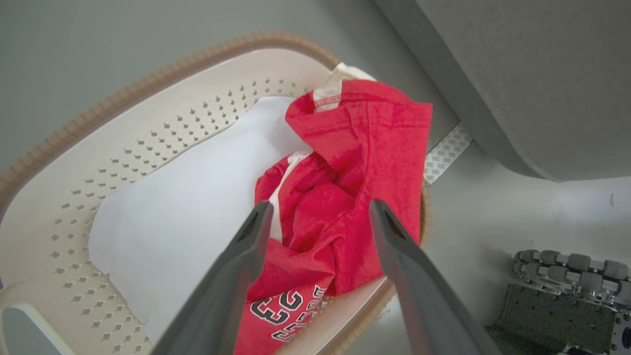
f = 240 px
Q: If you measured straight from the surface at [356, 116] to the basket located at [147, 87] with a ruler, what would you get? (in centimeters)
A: 15.1 centimeters.
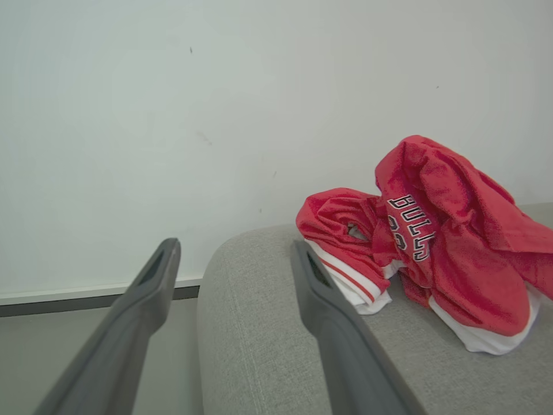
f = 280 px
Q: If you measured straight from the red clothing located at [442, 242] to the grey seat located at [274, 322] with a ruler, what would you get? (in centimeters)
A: 16.9 centimeters.
